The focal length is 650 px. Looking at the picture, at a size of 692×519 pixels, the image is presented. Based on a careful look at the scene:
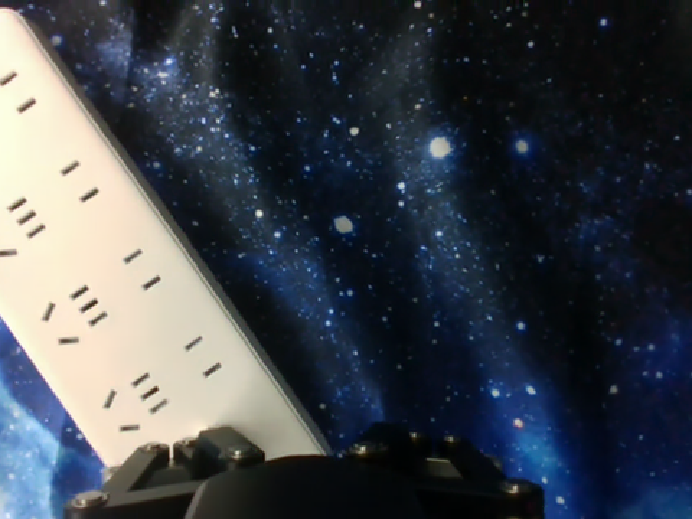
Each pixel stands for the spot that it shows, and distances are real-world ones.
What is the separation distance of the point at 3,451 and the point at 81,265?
0.10 m

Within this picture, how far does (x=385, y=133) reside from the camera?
28.2cm

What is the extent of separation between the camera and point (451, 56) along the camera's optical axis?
282 mm

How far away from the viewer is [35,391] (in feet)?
0.92

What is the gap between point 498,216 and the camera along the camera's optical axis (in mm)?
283

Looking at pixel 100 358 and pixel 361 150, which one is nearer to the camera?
pixel 100 358

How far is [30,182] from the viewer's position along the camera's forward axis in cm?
24.9

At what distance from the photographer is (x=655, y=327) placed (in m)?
0.29

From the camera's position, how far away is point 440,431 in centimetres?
28.4

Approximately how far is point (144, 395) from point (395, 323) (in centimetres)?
10.8

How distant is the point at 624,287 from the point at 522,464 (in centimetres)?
8.8

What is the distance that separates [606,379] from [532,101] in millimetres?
124

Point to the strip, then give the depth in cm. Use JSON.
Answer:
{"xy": [67, 229], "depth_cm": 25.1}

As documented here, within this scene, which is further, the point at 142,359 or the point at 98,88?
the point at 98,88

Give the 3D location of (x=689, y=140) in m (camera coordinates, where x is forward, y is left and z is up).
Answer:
(0.288, -0.148, 0.051)

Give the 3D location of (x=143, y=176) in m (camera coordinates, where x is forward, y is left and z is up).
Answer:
(0.265, 0.084, 0.034)

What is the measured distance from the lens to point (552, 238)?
0.28 m

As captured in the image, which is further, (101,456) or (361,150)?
(361,150)
